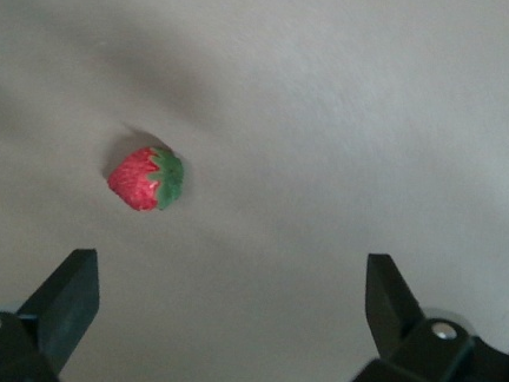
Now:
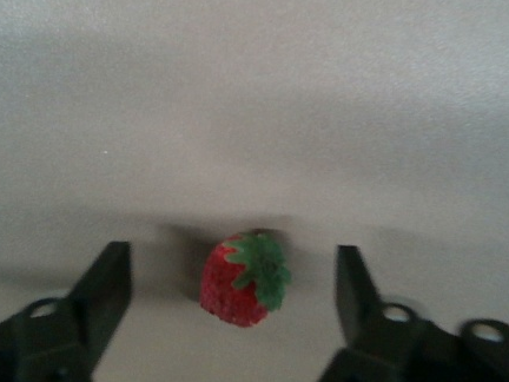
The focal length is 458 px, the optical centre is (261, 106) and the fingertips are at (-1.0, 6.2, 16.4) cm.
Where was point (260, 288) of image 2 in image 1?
[160, 188]
